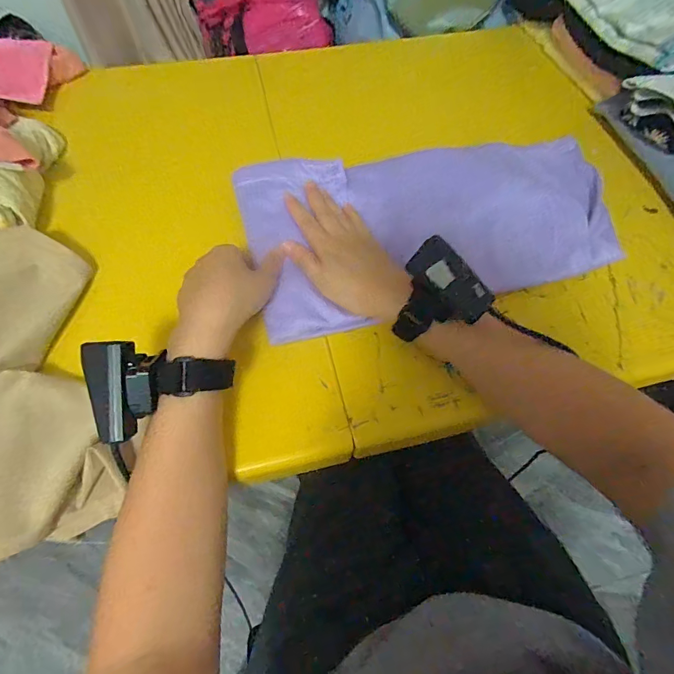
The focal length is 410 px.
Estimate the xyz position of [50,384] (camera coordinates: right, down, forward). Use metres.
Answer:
(-0.228, 0.038, 0.325)

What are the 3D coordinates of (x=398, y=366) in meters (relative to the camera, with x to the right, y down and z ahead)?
(0.055, 0.026, 0.362)

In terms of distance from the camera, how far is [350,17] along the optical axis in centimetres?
68.2

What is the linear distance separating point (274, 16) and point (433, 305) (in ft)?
2.23

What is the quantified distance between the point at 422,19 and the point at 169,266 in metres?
0.49

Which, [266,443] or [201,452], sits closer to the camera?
[201,452]

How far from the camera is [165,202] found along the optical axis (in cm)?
46.4

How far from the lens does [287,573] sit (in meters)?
0.46

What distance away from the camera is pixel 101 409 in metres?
0.26

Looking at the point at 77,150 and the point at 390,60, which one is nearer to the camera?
the point at 77,150

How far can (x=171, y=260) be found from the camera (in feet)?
1.44

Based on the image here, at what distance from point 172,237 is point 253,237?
0.367ft

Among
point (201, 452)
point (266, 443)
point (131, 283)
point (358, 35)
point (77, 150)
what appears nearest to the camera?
point (201, 452)

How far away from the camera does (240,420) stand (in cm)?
34.1

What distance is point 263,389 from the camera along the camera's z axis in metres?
0.36

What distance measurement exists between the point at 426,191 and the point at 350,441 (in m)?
0.27

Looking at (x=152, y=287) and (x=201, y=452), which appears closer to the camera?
(x=201, y=452)

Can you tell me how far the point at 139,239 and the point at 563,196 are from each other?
465mm

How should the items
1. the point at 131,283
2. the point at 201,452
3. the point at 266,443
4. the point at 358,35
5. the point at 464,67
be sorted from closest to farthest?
the point at 201,452
the point at 266,443
the point at 131,283
the point at 464,67
the point at 358,35

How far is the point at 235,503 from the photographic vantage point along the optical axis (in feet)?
3.00

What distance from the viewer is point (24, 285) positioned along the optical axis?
1.177 feet

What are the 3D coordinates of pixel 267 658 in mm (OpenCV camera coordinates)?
(-72, 333, 421)

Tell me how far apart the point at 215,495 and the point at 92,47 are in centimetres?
100.0
